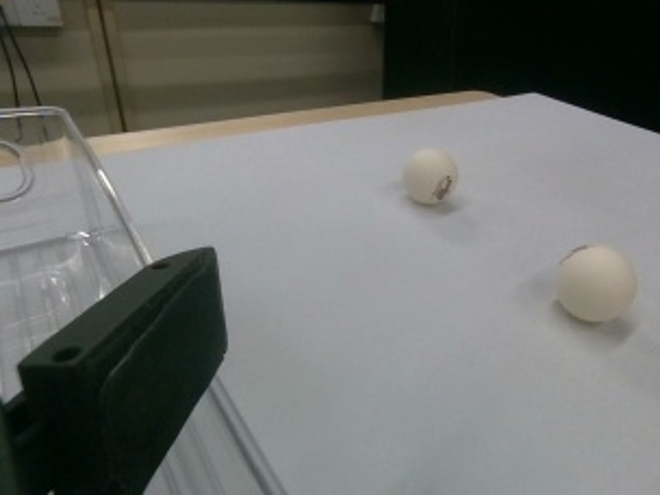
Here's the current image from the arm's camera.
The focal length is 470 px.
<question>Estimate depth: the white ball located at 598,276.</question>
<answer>about 22.9 centimetres</answer>
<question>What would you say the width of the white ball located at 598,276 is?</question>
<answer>about 3.8 centimetres</answer>
